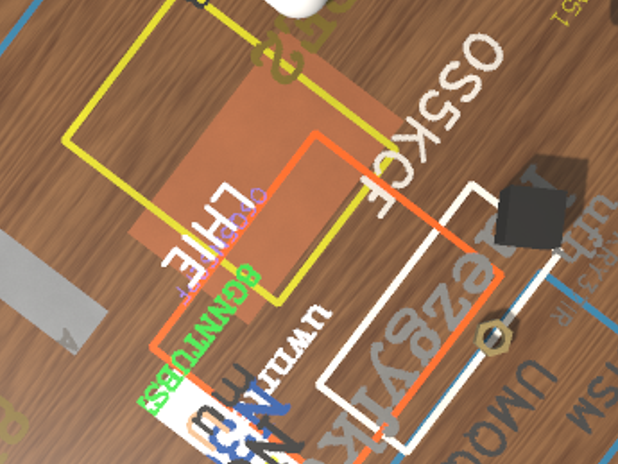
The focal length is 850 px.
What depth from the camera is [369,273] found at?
16.31 inches

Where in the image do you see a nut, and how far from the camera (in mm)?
[504, 337], 405 mm

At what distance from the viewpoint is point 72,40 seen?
0.426 m

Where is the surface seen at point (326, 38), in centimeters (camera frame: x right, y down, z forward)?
(0.9, -9.4, 42.3)

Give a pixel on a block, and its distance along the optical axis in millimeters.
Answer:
(531,217), 389 millimeters

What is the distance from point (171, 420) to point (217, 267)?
0.078 meters

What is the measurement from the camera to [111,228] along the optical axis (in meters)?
0.419

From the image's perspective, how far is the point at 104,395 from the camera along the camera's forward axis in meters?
0.413

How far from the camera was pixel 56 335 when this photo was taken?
415 mm

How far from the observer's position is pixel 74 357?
414 mm

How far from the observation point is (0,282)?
0.418 m

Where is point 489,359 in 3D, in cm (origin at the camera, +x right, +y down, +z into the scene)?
(8.8, 6.2, 41.0)

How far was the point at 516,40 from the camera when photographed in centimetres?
42.1
